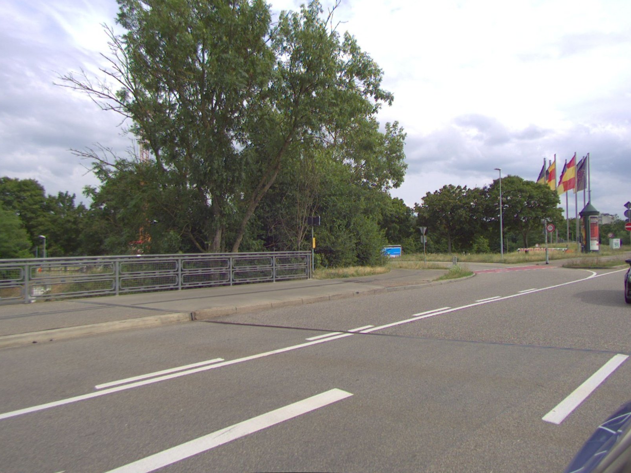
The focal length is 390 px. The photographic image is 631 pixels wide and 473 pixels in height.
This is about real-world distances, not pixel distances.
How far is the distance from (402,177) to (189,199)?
587 inches

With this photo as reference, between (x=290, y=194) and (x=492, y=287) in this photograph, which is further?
(x=290, y=194)

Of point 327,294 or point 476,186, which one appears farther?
point 476,186

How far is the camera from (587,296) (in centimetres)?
1083

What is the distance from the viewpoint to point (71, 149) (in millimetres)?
19258

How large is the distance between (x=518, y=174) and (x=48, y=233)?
2969 inches

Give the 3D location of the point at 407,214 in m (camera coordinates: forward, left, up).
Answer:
(70.58, -16.30, 3.83)

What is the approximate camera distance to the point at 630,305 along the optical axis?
362 inches

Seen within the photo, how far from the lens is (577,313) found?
8.32 metres

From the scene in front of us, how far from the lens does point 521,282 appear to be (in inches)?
596

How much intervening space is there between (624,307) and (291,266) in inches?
371

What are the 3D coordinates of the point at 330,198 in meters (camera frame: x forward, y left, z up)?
(19.11, -0.71, 1.80)

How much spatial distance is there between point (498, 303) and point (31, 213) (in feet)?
230

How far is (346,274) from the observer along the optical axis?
55.0 ft

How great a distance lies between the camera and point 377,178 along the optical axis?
27.7m

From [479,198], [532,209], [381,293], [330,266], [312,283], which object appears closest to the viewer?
[381,293]

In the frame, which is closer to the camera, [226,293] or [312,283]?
[226,293]

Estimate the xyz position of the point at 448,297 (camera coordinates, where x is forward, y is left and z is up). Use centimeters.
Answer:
(1091, -364, -161)

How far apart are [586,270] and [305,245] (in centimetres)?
1446

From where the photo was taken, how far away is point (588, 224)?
136 feet

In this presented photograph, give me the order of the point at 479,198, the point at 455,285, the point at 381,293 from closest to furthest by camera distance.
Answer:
the point at 381,293 < the point at 455,285 < the point at 479,198

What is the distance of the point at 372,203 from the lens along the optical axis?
22.3 metres

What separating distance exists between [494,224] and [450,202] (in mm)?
7566
